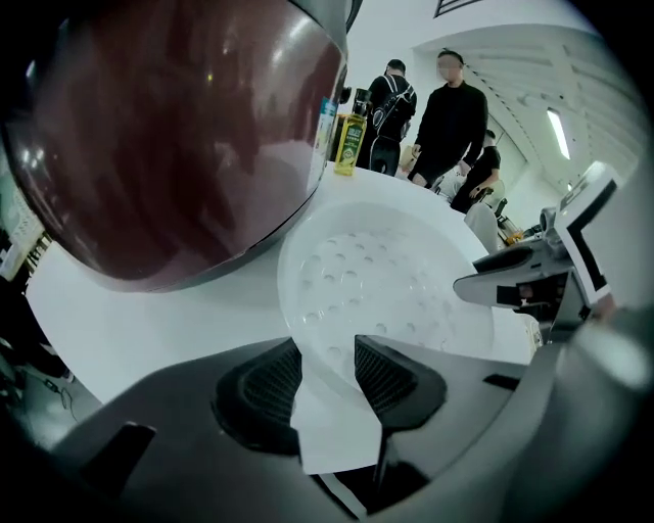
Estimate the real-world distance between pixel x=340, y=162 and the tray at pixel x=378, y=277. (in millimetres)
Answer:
326
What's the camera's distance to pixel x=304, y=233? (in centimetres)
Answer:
13.3
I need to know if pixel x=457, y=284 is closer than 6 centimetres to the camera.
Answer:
no
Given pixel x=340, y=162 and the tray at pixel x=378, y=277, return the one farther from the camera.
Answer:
pixel x=340, y=162
